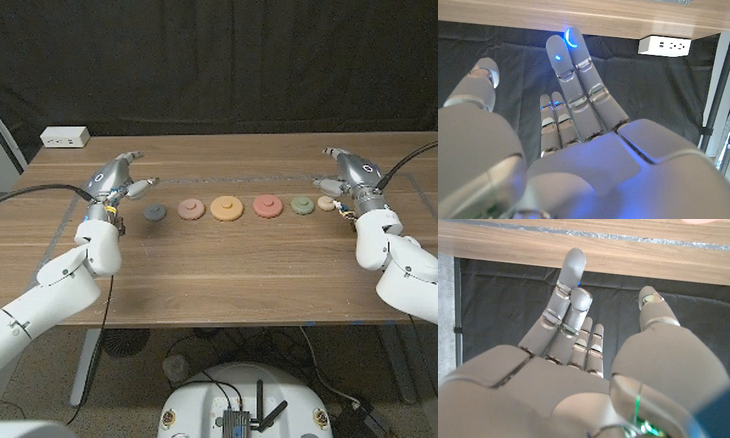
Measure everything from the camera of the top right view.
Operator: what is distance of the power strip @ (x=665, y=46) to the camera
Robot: 49.9 cm
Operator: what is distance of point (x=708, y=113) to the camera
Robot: 56.3 cm
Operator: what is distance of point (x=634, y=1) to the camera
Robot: 29.0 cm
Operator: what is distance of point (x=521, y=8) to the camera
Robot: 32.6 cm
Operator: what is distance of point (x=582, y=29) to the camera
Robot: 46.3 cm
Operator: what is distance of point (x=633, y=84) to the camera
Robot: 57.2 cm
